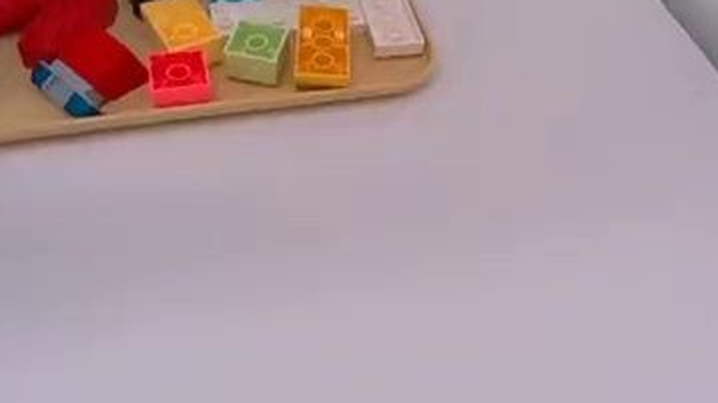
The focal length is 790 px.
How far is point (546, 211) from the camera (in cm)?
43.4
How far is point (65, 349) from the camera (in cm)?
35.3
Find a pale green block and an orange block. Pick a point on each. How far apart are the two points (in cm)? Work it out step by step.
Pale green block: pixel (257, 45), depth: about 46.7 cm
Orange block: pixel (325, 33), depth: about 48.0 cm
Gap across the image: about 4.1 cm
Depth gap = 48.0 - 46.7 = 1.3 cm
Straight-line distance = sqrt(gap across the image^2 + depth gap^2) = sqrt(4.1^2 + 1.3^2) = 4.3 cm
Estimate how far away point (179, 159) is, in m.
0.433
